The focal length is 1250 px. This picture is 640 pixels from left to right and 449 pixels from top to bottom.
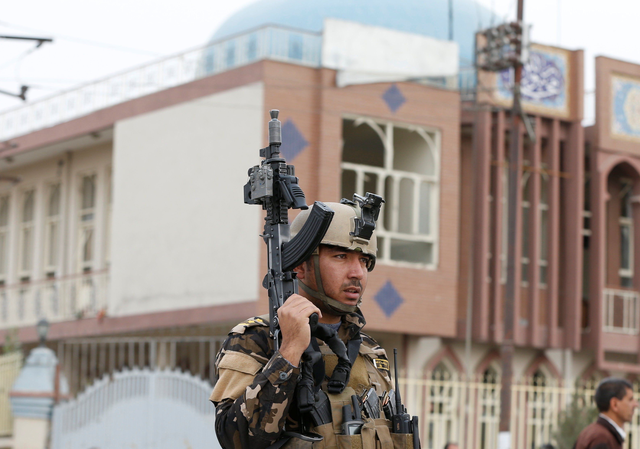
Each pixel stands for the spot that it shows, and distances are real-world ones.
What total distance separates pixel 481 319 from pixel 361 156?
334cm

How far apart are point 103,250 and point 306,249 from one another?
65.8 feet

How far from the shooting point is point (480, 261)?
20.4 m

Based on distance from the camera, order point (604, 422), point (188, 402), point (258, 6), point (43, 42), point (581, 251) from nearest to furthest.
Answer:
1. point (604, 422)
2. point (188, 402)
3. point (43, 42)
4. point (581, 251)
5. point (258, 6)

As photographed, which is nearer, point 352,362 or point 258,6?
point 352,362

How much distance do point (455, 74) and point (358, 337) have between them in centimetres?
1590

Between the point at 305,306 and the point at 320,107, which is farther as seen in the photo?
the point at 320,107

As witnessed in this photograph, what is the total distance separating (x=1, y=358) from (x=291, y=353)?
15.5 m

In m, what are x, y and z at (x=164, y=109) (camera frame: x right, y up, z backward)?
(-2.56, 1.90, -20.69)

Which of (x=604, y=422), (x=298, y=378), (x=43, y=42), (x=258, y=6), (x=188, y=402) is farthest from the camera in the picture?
(x=258, y=6)

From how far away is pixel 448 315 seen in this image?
65.2 ft

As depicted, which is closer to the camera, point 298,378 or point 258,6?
point 298,378

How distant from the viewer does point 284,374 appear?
3.85 m

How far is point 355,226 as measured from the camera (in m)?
4.25

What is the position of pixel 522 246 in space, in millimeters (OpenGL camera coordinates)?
(3491, -387, -21516)

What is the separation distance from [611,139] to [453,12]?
14.8 ft

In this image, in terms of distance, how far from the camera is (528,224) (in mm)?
21305

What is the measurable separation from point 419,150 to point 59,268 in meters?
8.29

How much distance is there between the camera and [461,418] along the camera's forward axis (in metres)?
19.1

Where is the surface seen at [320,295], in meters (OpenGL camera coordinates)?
(0.00, -0.24, -4.28)

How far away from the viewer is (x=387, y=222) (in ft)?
64.7

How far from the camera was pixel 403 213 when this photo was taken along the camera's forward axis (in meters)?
19.8

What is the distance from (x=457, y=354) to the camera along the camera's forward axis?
20.8m
